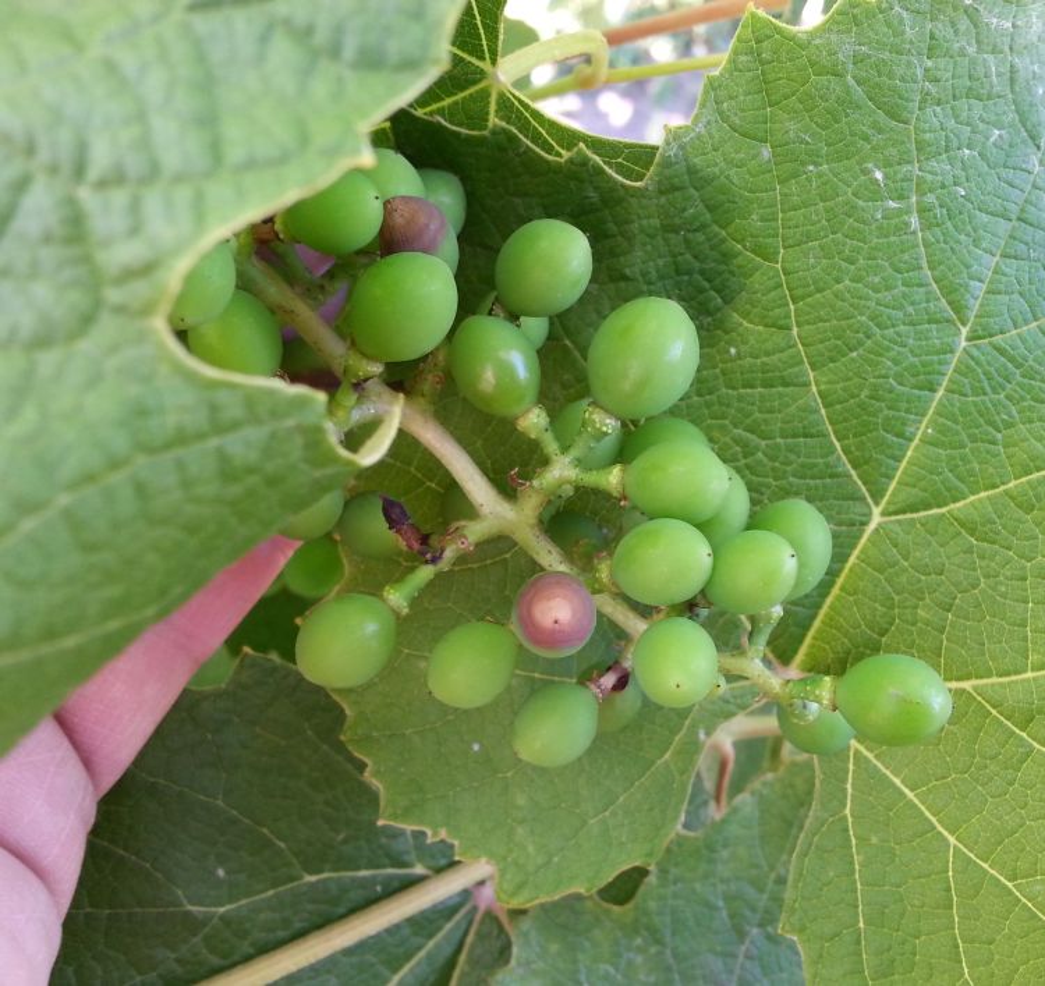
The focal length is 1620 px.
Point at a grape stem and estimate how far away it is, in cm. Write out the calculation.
Pixel: (485, 489)
Edges: (238, 268), (786, 698)
Size in the image = sqrt((786 - 238)**2 + (698 - 268)**2) = 697 px
Actual size ~ 8.2 cm
Depth = focal length * actual size / size in the image = 1620 * 8.2 / 697 = 19.1 cm
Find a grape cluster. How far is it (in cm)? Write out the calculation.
Pixel: (583, 446)
Edges: (276, 240), (839, 747)
Size in the image = sqrt((839 - 276)**2 + (747 - 240)**2) = 758 px
Actual size ~ 8.8 cm
Depth = focal length * actual size / size in the image = 1620 * 8.8 / 758 = 18.8 cm
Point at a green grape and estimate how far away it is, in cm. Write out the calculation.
Pixel: (643, 358)
Edges: (610, 412), (676, 304)
Size in the image = sqrt((676 - 610)**2 + (412 - 304)**2) = 127 px
Actual size ~ 1.4 cm
Depth = focal length * actual size / size in the image = 1620 * 1.4 / 127 = 17.9 cm
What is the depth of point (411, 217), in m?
0.18
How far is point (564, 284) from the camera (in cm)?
18.7
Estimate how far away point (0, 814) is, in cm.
22.3
